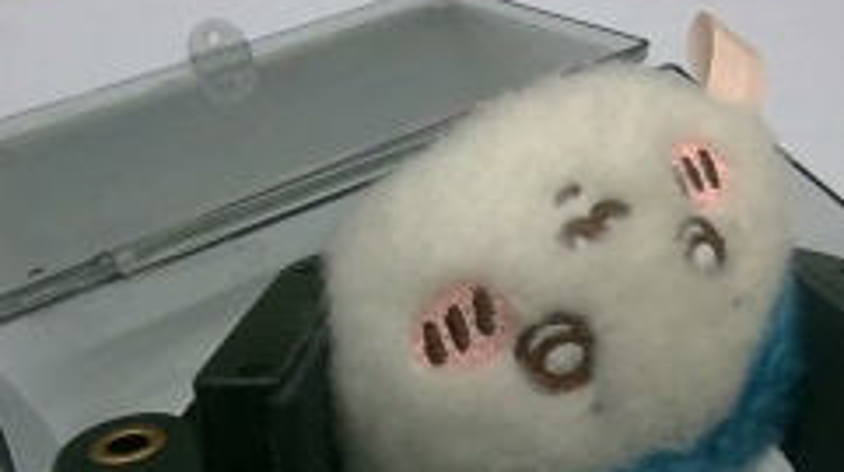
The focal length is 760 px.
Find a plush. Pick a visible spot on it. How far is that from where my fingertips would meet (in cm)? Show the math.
Where the fingertips would meet: pixel (586, 352), depth ≈ 11.2 cm
Plush: pixel (562, 312), depth ≈ 7.4 cm
Ahead = object depth - fingertip depth = 7.4 - 11.2 = -3.8 cm
Right of the fingertips ≈ -0.6 cm
Down from the fingertips ≈ -0.5 cm
Straight-line distance = sqrt(ahead^2 + right^2 + down^2) = sqrt((-3.8)^2 + (-0.6)^2 + (-0.5)^2) = 3.9 cm
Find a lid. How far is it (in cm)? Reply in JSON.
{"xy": [117, 176], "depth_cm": 23.7}
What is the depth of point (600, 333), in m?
0.074
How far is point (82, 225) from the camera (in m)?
0.224
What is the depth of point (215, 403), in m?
0.071
